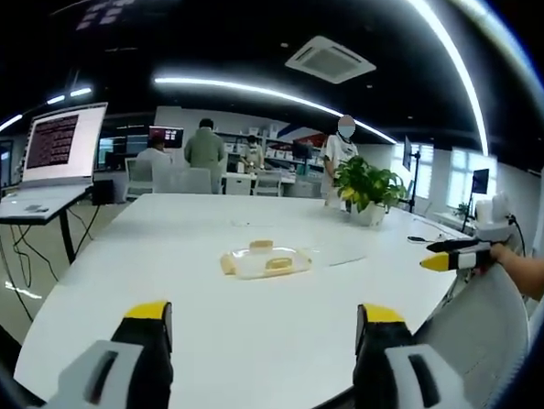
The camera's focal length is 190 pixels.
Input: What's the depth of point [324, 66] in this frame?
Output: 2.31 m.
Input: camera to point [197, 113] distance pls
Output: 5.17 m.
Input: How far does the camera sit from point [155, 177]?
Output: 1.28 m.
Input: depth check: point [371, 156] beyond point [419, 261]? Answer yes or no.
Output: Yes.
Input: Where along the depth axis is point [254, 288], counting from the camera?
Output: 0.32 m.
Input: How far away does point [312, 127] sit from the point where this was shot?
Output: 6.56 m.
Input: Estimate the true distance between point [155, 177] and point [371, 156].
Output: 7.01 m.
